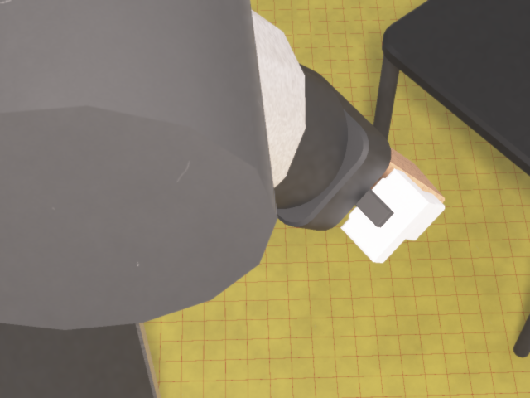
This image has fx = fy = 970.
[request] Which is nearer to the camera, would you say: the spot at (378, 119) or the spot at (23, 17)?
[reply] The spot at (23, 17).
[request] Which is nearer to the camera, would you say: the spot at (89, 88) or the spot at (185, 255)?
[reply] The spot at (89, 88).
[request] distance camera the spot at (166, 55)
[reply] Approximately 21.7 centimeters.
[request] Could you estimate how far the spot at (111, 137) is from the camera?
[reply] Approximately 20.9 centimeters.
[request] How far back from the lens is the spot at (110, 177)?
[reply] Approximately 22.0 centimeters.
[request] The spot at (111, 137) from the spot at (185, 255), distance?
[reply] Approximately 5.3 centimeters.
